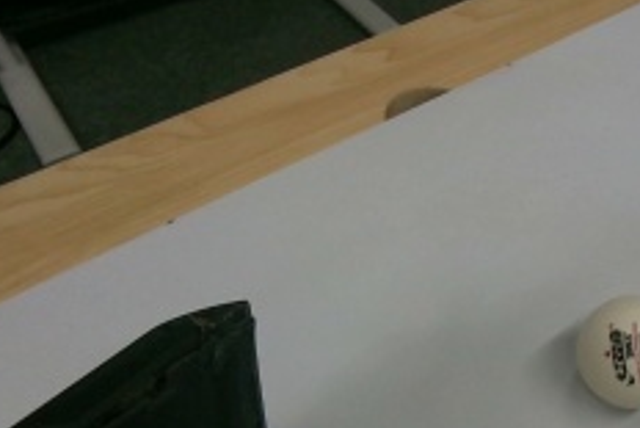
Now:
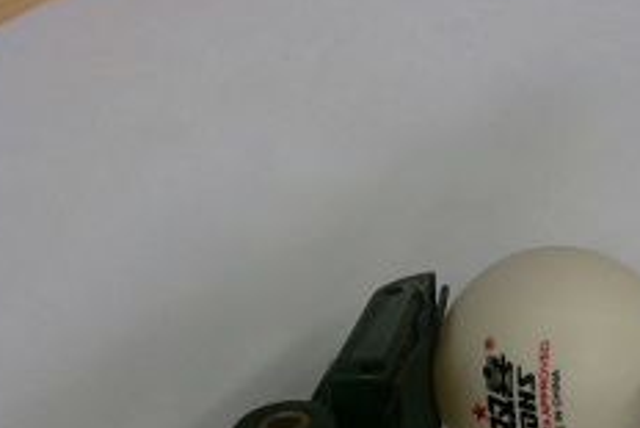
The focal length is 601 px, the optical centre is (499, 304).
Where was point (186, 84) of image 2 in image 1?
[397, 204]
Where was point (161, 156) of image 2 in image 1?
[382, 247]
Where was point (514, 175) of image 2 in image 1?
[620, 267]
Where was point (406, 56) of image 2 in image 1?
[542, 192]
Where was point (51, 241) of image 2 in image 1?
[311, 296]
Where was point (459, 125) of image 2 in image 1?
[580, 235]
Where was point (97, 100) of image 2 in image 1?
[340, 212]
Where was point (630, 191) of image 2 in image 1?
out of view
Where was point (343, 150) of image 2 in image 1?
[502, 248]
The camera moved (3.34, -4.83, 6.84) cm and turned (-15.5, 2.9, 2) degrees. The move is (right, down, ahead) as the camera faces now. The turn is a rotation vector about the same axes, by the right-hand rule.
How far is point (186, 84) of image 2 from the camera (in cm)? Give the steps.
In image 1: (397, 204)
Lens distortion: small
Corrected for the turn = (397, 204) rotated by (15.5, -2.9, -2) degrees = (348, 27)
Shift in x = 348 - 186 = 162 px
Pixels from centre = 348 - 499 = -151 px
Depth = (focal length * move right - pixels from centre * move ahead) / shift = (601 * 3.34 - (-151) * 6.84) / 162 = (2007.34 - (-1032.84)) / 162 = 3040.18 / 162 = 18.8 cm
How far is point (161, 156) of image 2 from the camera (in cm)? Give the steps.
In image 1: (382, 247)
Lens distortion: small
Corrected for the turn = (382, 247) rotated by (15.5, -2.9, -2) degrees = (336, 78)
Shift in x = 336 - 161 = 175 px
Pixels from centre = 336 - 499 = -163 px
Depth = (focal length * move right - pixels from centre * move ahead) / shift = (601 * 3.34 - (-163) * 6.84) / 175 = (2007.34 - (-1114.92)) / 175 = 3122.26 / 175 = 17.8 cm
